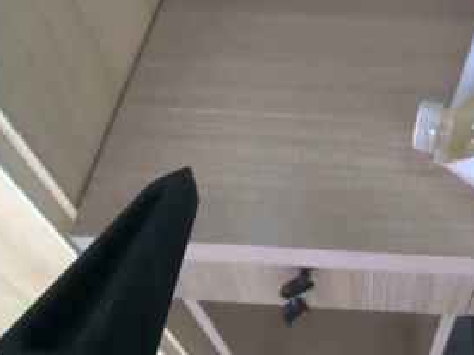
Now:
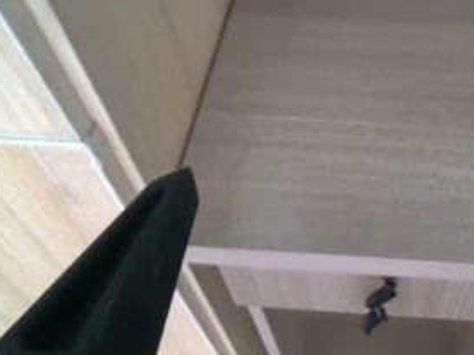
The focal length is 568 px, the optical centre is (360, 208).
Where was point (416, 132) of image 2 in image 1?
[335, 124]
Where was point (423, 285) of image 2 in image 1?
[343, 276]
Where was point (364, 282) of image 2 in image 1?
[283, 272]
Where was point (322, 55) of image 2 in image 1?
[248, 48]
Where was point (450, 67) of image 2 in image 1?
[376, 59]
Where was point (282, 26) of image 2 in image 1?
[212, 20]
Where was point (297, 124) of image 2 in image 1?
[218, 116]
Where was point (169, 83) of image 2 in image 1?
[80, 75]
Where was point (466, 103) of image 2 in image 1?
[388, 94]
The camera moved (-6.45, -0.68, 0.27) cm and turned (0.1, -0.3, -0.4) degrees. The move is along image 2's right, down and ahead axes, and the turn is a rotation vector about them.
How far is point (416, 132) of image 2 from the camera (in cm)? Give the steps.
In image 1: (335, 124)
Lens distortion: small
With the camera's turn undone = (335, 124) rotated by (-0.1, 0.3, 0.4) degrees = (339, 125)
Disparity in x = 339 − 416 = -77 px
Pixels from centre = 339 − 360 = -21 px
Depth = (focal length × move right − pixels from centre × move ahead) ÷ disparity = (568 × (-6.45) − (-21) × 0.27) ÷ (-77) = (-3663.6 − (-5.67)) ÷ (-77) = -3657.93 ÷ (-77) = 47.5 cm
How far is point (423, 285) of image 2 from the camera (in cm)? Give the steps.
In image 1: (343, 276)
Lens distortion: small
With the camera's turn undone = (343, 276) rotated by (-0.1, 0.3, 0.4) degrees = (345, 277)
Disparity in x = 345 − 423 = -78 px
Pixels from centre = 345 − 360 = -15 px
Depth = (focal length × move right − pixels from centre × move ahead) ÷ disparity = (568 × (-6.45) − (-15) × 0.27) ÷ (-78) = (-3663.6 − (-4.05)) ÷ (-78) = -3659.55 ÷ (-78) = 46.9 cm
